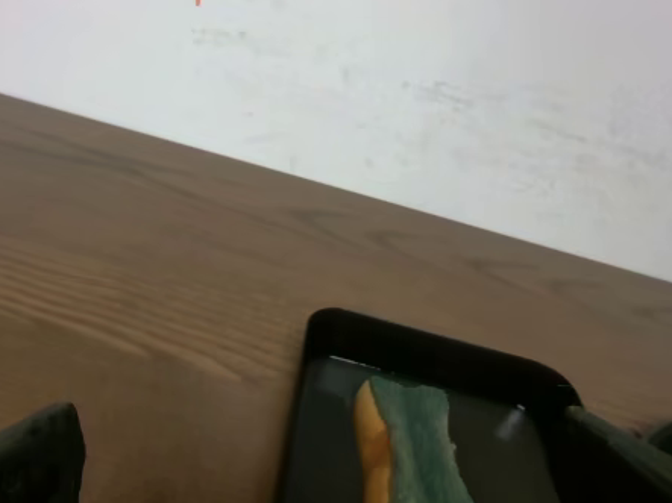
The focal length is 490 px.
Lining the jaws up with the sponge at column 413, row 447 requires a translation of 5.2 centimeters right and 13.6 centimeters down.
Counting only the direction the gripper points, the sponge at column 413, row 447 is ahead of the jaw tips by 12.1 centimeters.
